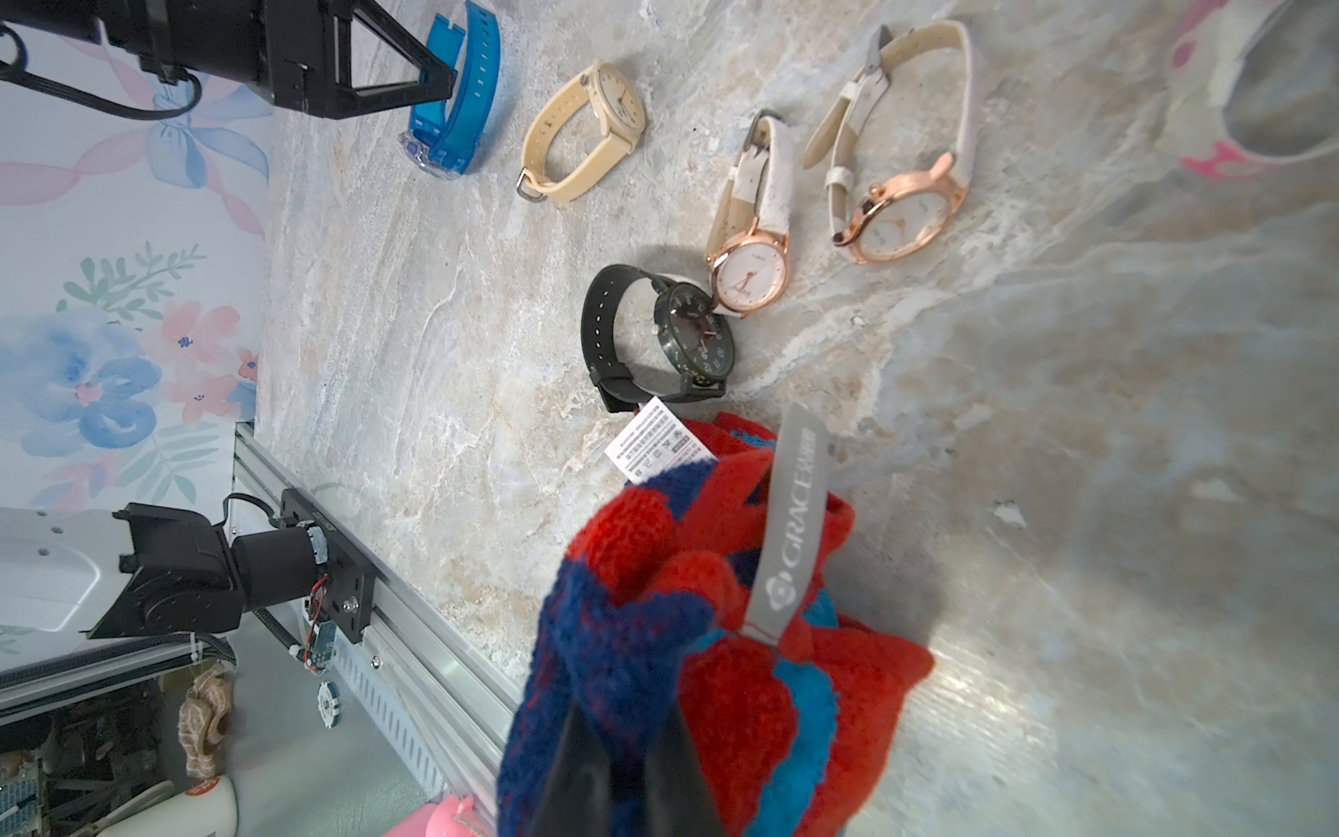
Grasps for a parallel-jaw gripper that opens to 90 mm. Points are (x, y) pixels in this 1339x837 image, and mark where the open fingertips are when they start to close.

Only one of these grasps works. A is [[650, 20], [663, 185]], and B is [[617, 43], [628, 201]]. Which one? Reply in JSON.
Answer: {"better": "B", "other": "slips"}

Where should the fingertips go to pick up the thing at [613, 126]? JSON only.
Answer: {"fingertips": [[542, 218], [633, 55]]}

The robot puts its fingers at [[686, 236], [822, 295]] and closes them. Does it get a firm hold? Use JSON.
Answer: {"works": true}

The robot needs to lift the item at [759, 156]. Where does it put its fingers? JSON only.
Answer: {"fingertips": [[666, 246], [776, 309]]}

